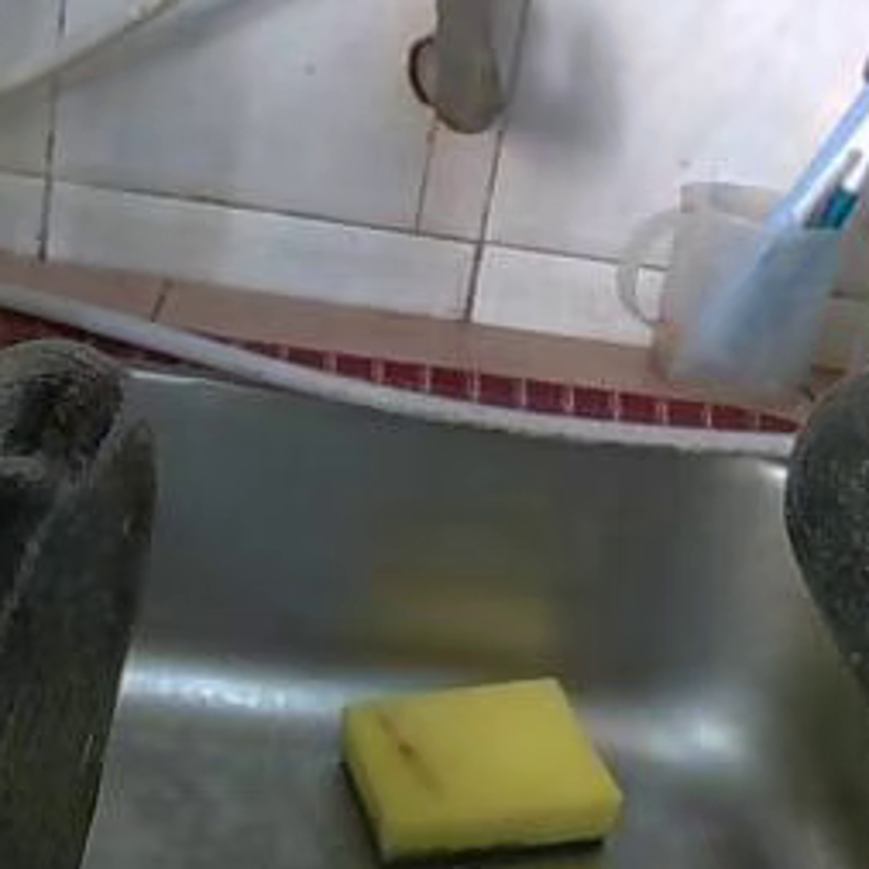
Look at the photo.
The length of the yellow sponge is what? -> About 9.9 centimetres
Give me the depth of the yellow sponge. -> About 52.9 centimetres
